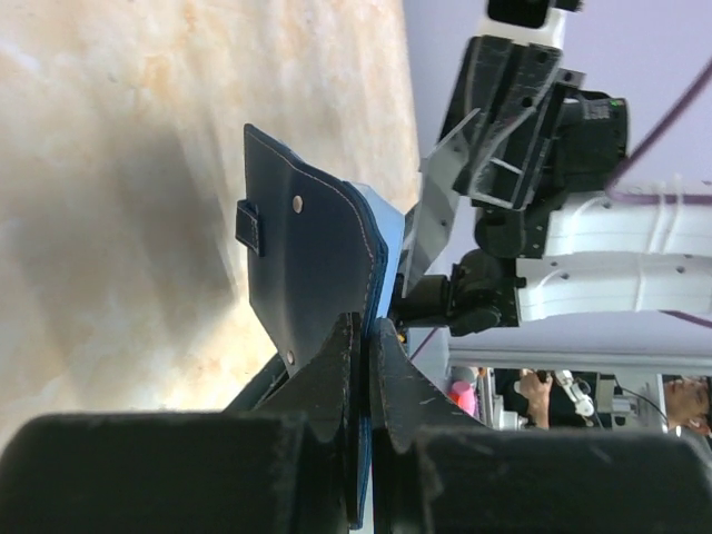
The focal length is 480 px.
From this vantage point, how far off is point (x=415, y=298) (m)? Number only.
0.541
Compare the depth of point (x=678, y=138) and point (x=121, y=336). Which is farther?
point (x=678, y=138)
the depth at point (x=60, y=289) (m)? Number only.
0.181
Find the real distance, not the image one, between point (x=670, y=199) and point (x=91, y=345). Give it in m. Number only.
0.426
